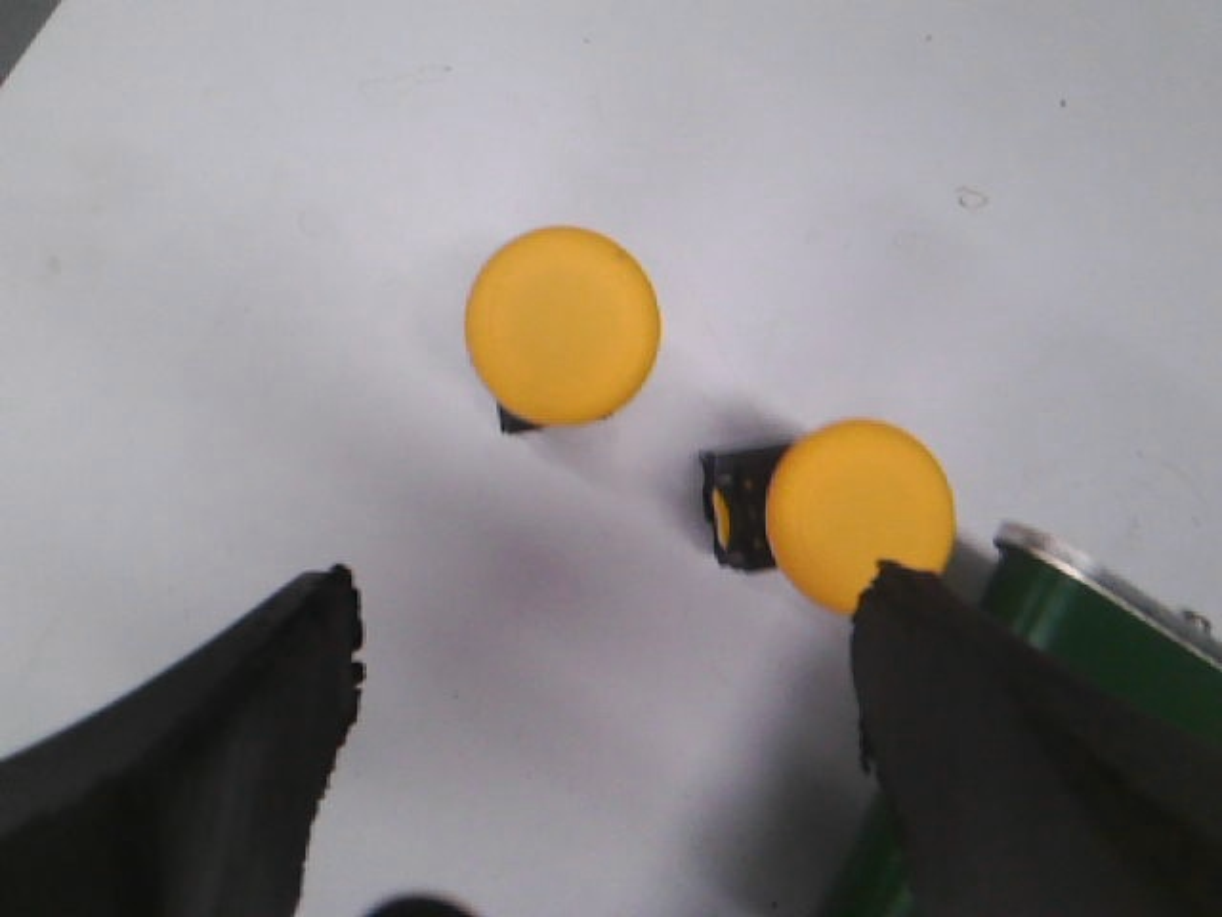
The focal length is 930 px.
the yellow button at [562, 306] width, estimated - 38 mm.
